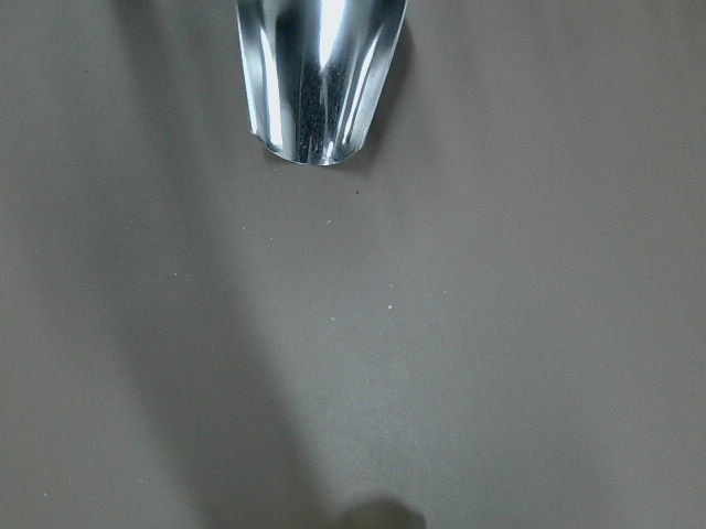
Give me the range from the camera to the surface at (74,357).
A: 114 cm
B: 34 cm
C: 62 cm
B
Find the distance between the metal scoop located at (320,76) and the camera.
A: 30 cm
B: 15 cm
A
Estimate how far the surface at (228,468) lies from the metal scoop located at (320,76) in the physical scene.
A: 12 cm
B: 128 cm
C: 58 cm
D: 27 cm
D
Estimate how far from the lens the surface at (522,402) is.
A: 14 cm
B: 22 cm
C: 36 cm
C
